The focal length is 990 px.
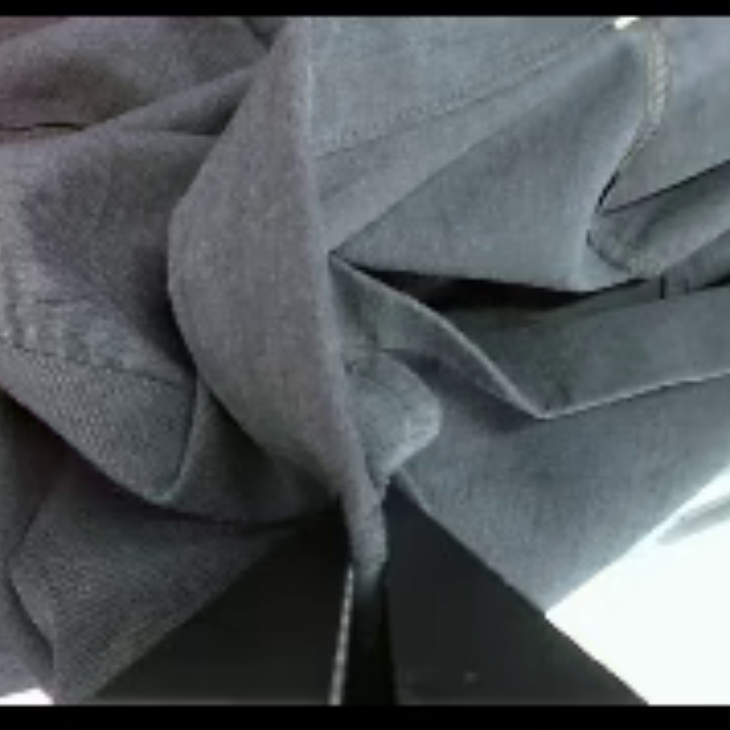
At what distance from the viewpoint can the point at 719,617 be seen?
1.190 feet

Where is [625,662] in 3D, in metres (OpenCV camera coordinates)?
(0.094, 0.107, 0.355)

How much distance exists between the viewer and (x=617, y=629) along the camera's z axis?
1.150 ft

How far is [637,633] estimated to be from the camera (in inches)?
13.93

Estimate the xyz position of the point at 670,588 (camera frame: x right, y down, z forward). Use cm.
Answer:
(10.9, 8.0, 35.3)

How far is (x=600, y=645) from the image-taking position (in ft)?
1.145

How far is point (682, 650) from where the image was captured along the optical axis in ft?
1.186

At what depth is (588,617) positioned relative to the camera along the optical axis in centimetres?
34.5

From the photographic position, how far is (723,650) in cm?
36.7

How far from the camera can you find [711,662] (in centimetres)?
36.4

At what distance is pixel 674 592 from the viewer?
13.95 inches
